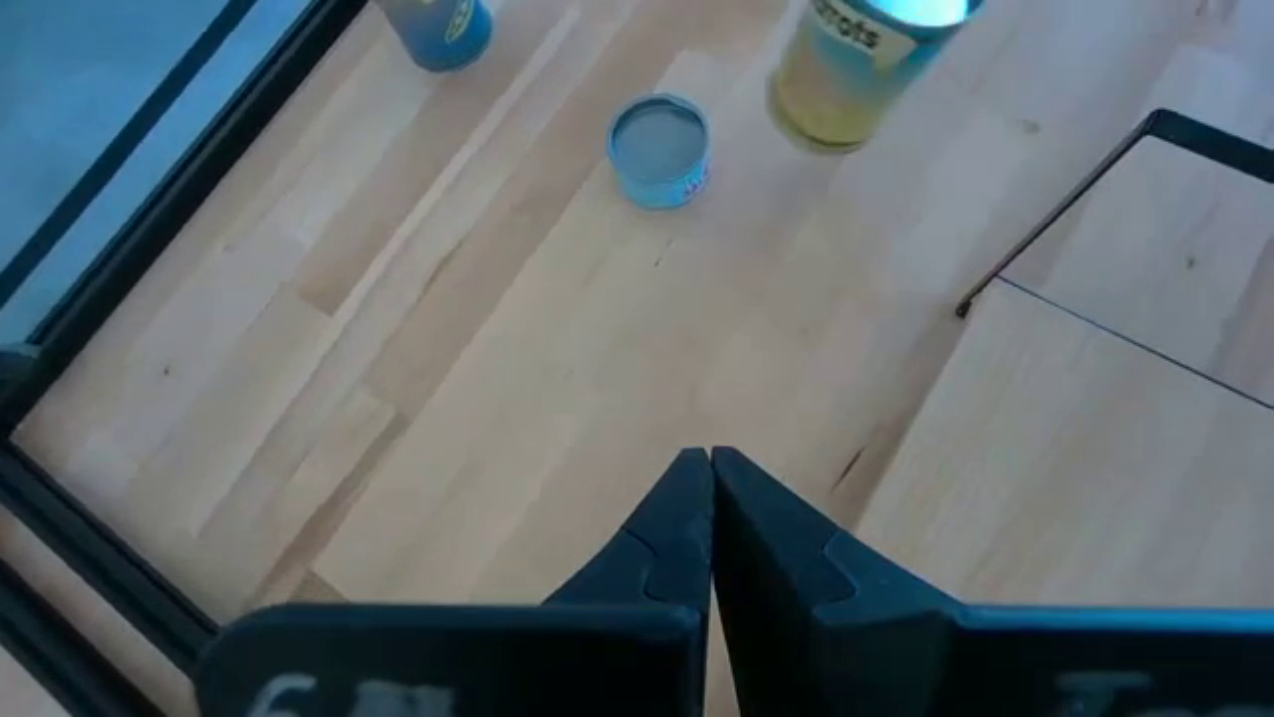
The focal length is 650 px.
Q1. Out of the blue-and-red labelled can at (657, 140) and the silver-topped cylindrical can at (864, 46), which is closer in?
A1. The silver-topped cylindrical can is nearer the lens.

